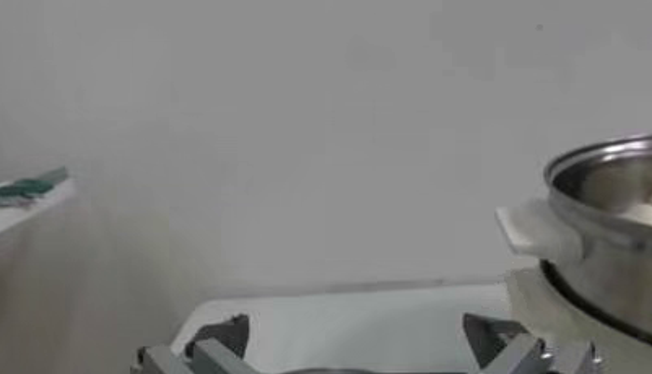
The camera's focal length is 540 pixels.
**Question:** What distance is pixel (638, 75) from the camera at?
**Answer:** approximately 24.9 inches

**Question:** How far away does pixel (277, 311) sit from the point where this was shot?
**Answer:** approximately 27.8 inches

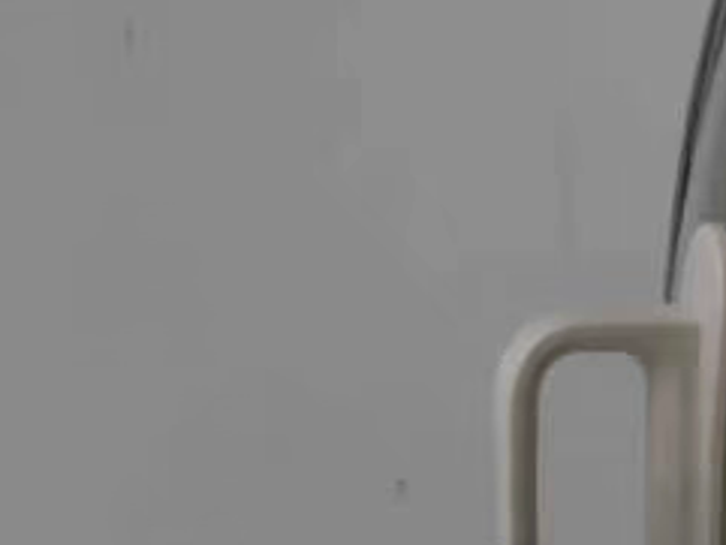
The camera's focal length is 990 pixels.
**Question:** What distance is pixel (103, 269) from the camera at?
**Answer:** approximately 20.3 inches

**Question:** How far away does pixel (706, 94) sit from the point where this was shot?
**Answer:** approximately 11.3 inches

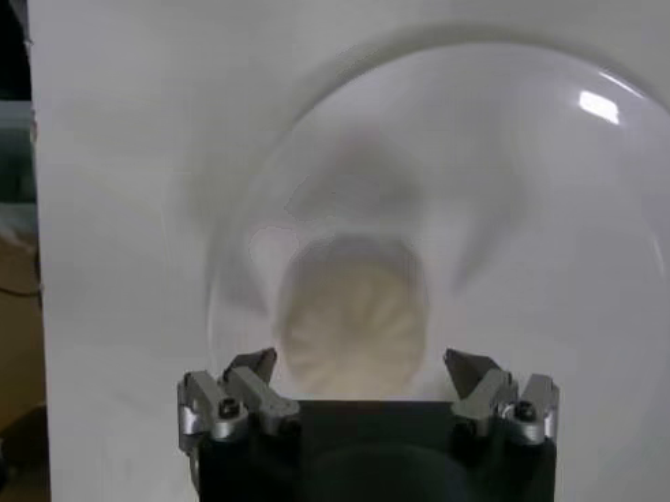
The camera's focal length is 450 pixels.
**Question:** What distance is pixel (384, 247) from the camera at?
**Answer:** approximately 10.5 inches

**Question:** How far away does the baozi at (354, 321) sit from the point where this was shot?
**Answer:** approximately 10.5 inches

